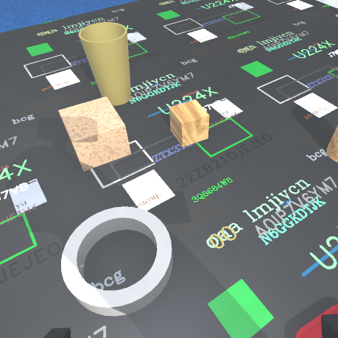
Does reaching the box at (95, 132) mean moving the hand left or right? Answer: left
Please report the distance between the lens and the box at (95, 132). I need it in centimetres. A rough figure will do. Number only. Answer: 36
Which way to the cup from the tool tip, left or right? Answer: left
